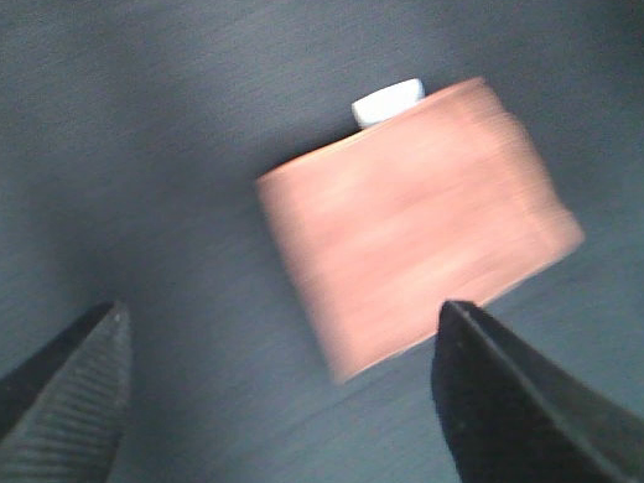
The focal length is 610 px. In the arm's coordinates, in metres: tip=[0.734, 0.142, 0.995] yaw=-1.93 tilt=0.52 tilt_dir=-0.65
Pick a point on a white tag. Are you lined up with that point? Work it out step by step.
White tag: at (393, 99)
Where the gripper would land: (203, 292)
Offset right in the picture: about 0.126 m
Offset up in the picture: about 0.132 m
Picture right, in the arm's axes = (cos(yaw), sin(yaw)) = (cos(-1.93), sin(-1.93)) = (-0.352, -0.936)
Picture up, in the arm's axes = (-sin(yaw), cos(yaw)) = (0.936, -0.352)
Move = offset right * picture right + offset up * picture up = 0.126 * (-0.352, -0.936) + 0.132 * (0.936, -0.352) = (0.079, -0.164) m
Target = tip + move = (0.734, 0.142) + (0.079, -0.164) = (0.813, -0.022) m
Length of the move = sqrt(0.079^2 + (-0.164)^2) = 0.182 m
Lined up (within 0.02 m)? 0.182 >= 0.02, so no
